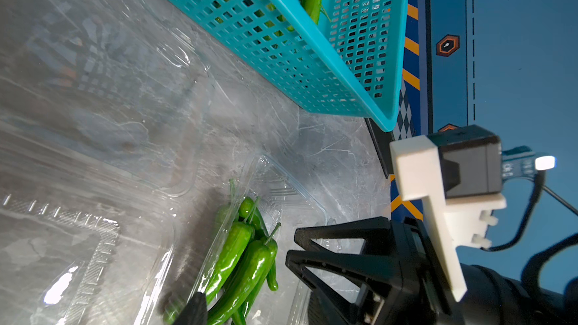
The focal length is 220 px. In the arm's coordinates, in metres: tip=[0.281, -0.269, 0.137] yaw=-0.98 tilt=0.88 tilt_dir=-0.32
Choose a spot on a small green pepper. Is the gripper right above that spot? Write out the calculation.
Small green pepper: at (241, 234)
Where the gripper would land: (158, 245)
Error right in the image ≈ 0.064 m
Error up in the image ≈ 0.003 m
Image right, in the arm's axes = (cos(yaw), sin(yaw)) = (cos(-0.98), sin(-0.98)) = (0.557, -0.830)
Image up, in the arm's axes = (-sin(yaw), cos(yaw)) = (0.830, 0.557)
Move = error right * image right + error up * image up = 0.064 * (0.557, -0.830) + 0.003 * (0.830, 0.557) = (0.038, -0.051) m
Goal = tip + move = (0.281, -0.269) + (0.038, -0.051) = (0.319, -0.320) m
Length of the move = sqrt(0.038^2 + (-0.051)^2) = 0.064 m
Lined up (within 0.02 m)? 0.064 >= 0.02, so no
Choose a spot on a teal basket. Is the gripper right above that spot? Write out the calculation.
Teal basket: at (333, 65)
Where the gripper would land: (158, 245)
Error right in the image ≈ 0.086 m
Error up in the image ≈ 0.129 m
Image right, in the arm's axes = (cos(yaw), sin(yaw)) = (cos(-0.98), sin(-0.98)) = (0.557, -0.830)
Image up, in the arm's axes = (-sin(yaw), cos(yaw)) = (0.830, 0.557)
Move = error right * image right + error up * image up = 0.086 * (0.557, -0.830) + 0.129 * (0.830, 0.557) = (0.155, 0.000) m
Goal = tip + move = (0.281, -0.269) + (0.155, 0.000) = (0.436, -0.269) m
Length of the move = sqrt(0.155^2 + 0.000^2) = 0.155 m
Lined up (within 0.02 m)? 0.155 >= 0.02, so no
